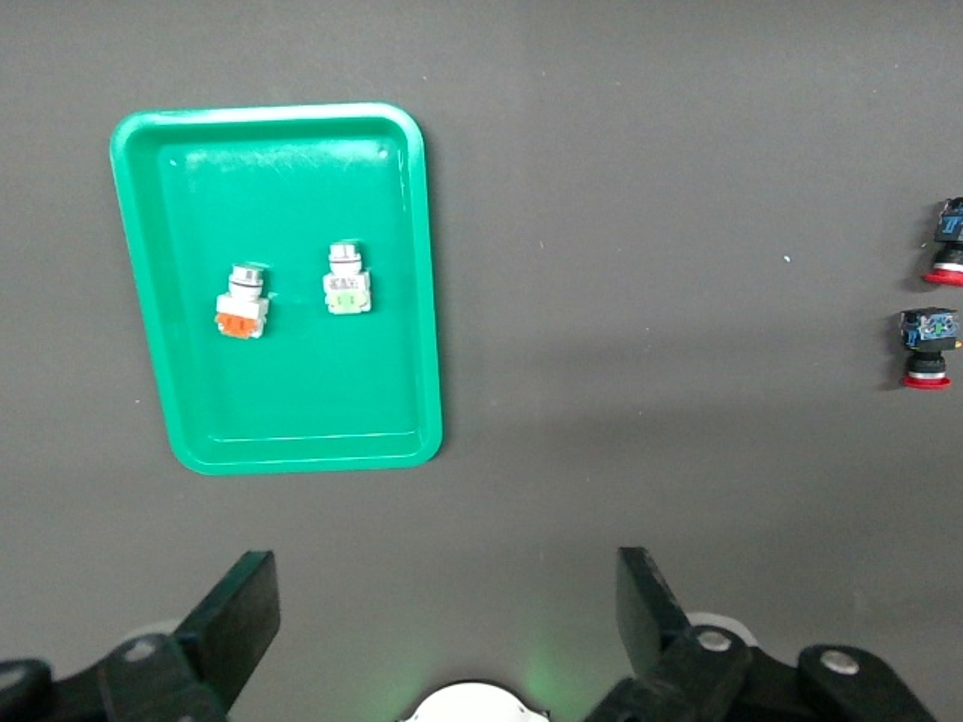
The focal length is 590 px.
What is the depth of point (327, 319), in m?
0.555
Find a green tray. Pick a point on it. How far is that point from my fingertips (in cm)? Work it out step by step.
Where the fingertips would meet: at (449, 587), depth ≈ 16.4 cm
Green tray: at (262, 187), depth ≈ 51.9 cm
Forward = object depth − fingertip depth = 51.9 − 16.4 = 35.5 cm
Right of the fingertips ≈ -19.0 cm
Down from the fingertips ≈ -22.4 cm
Total distance = √(forward² + right² + down²) = √(35.5² + (-19.0)² + (-22.4)²) = 46.1 cm
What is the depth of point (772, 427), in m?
0.599
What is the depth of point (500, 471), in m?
0.606
